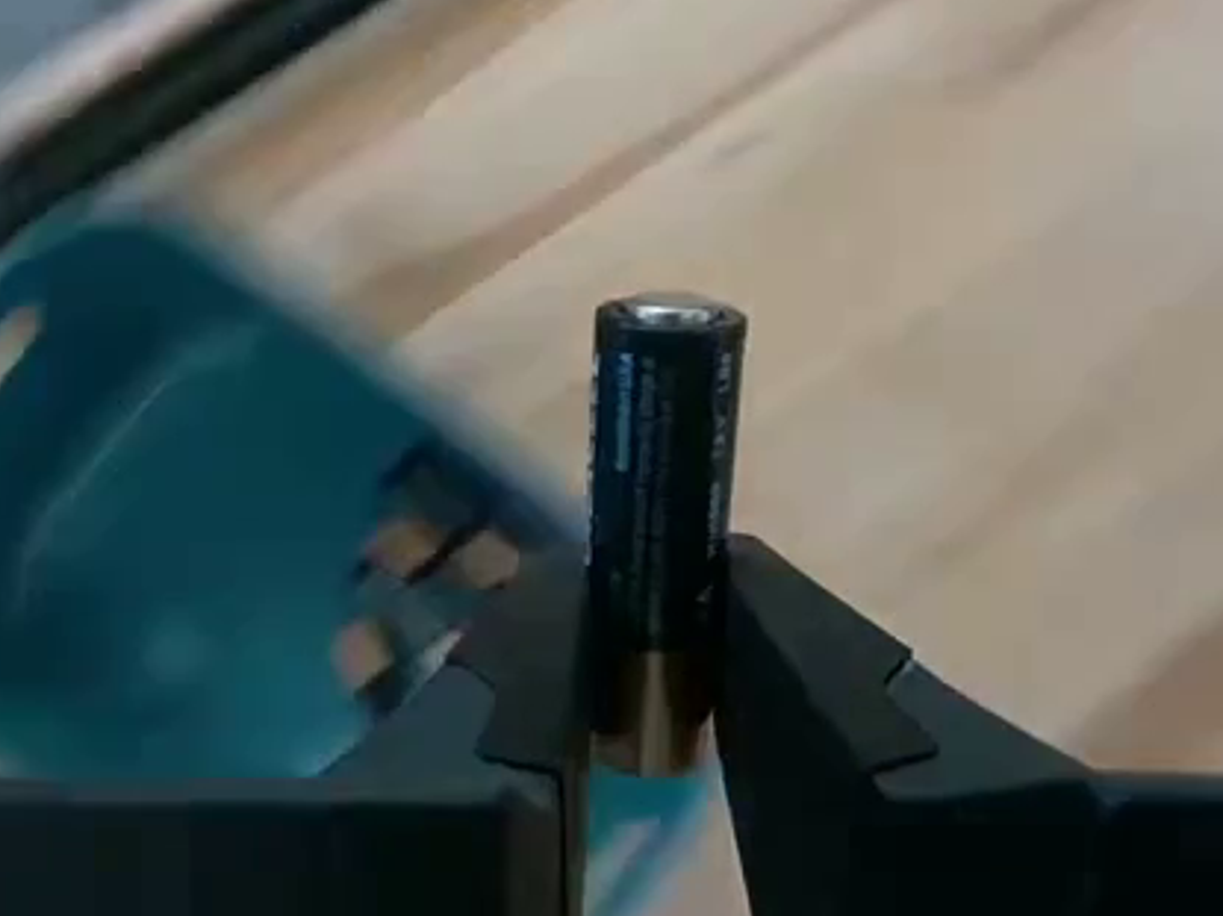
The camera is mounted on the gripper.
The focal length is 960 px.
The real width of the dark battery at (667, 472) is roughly 1.3cm.
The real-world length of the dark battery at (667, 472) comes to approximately 4.7cm.
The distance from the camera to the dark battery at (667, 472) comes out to 8.5cm.
